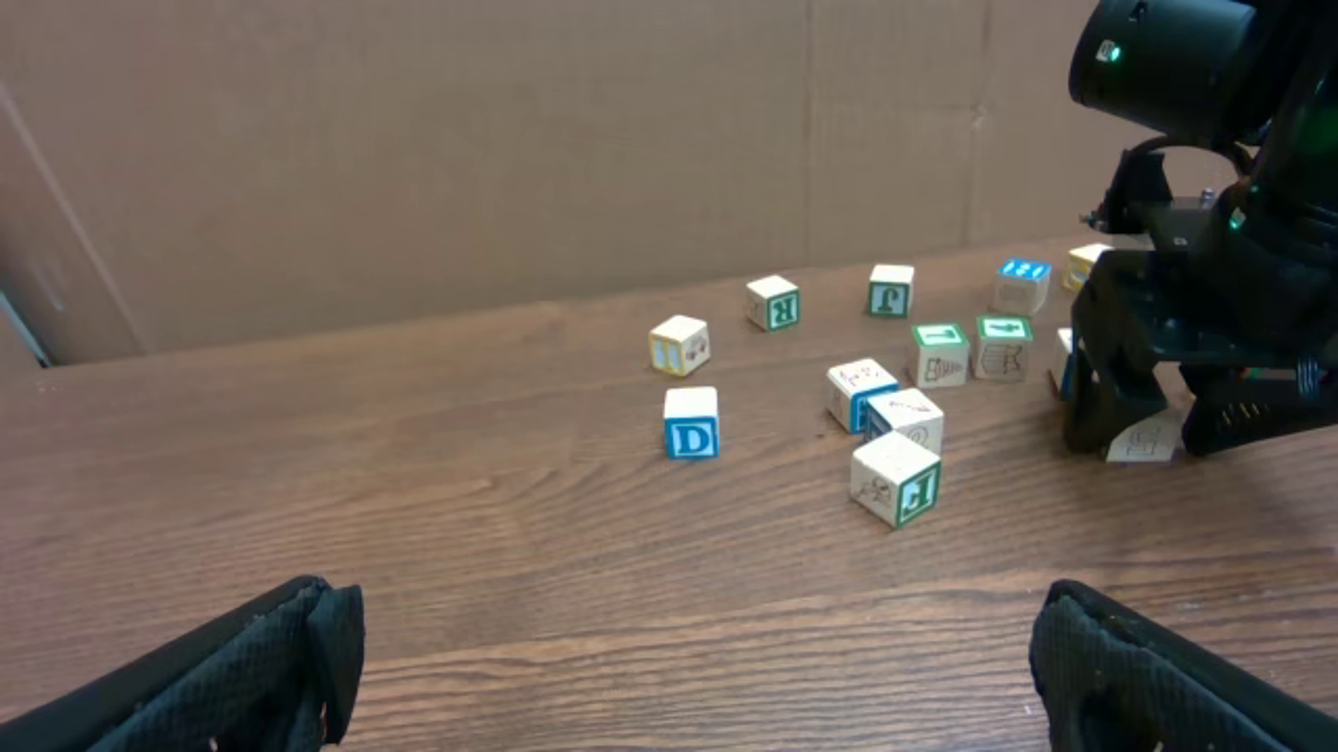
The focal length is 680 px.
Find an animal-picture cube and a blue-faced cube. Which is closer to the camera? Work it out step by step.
Animal-picture cube: at (680, 337), depth ≈ 46.2 cm
Blue-faced cube: at (862, 379), depth ≈ 39.4 cm
Comparison: 39.4 < 46.2
Closer: blue-faced cube
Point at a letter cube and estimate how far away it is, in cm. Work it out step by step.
Position in the image: (893, 466)
Edges: (856, 450), (934, 505)
Apparent size = √((934 - 856)² + (505 - 450)²) = 95 px
Real size ≈ 4.7 cm
Depth = focal length · real size / apparent size = 680 · 4.7 / 95 = 33.6 cm
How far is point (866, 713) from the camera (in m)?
0.249
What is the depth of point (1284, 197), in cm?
23.6
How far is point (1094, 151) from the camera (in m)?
0.592
